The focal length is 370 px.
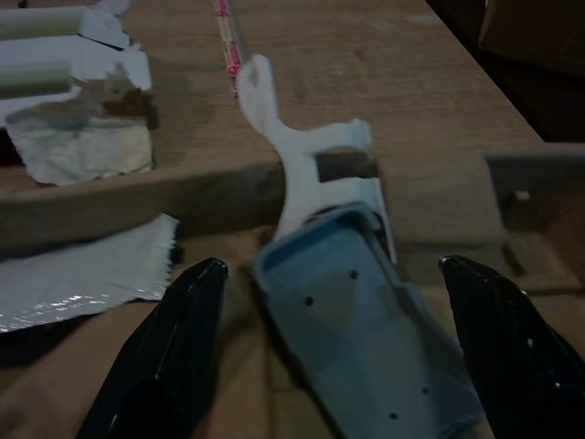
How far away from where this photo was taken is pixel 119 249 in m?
0.135

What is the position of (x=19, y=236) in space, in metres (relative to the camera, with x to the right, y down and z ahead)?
(-0.103, 0.007, 0.136)

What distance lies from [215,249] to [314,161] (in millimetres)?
54

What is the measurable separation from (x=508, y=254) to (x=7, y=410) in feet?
0.597

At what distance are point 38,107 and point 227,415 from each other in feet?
0.542

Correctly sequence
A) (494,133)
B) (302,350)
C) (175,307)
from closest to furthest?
1. (175,307)
2. (302,350)
3. (494,133)

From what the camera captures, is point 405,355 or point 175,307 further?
point 405,355

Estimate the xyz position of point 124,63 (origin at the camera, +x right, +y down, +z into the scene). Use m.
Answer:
(-0.088, -0.079, 0.186)

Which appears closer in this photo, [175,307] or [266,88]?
[175,307]

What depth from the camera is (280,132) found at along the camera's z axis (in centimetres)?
14.6

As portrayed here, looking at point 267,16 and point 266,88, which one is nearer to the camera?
point 266,88

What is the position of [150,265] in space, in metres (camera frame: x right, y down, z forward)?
(-0.051, 0.016, 0.127)

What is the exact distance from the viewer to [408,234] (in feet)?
0.457

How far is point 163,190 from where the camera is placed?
0.134 meters

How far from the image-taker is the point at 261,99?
5.92 inches

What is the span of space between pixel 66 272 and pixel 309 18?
0.269 m

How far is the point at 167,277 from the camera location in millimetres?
125

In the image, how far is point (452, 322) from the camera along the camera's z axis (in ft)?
0.427

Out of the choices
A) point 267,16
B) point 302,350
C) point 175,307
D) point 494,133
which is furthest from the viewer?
point 267,16

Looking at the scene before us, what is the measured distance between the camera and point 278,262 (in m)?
0.127

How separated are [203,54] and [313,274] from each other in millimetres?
202

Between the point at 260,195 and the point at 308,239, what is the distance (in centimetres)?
3.2

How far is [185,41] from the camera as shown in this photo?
0.270 metres
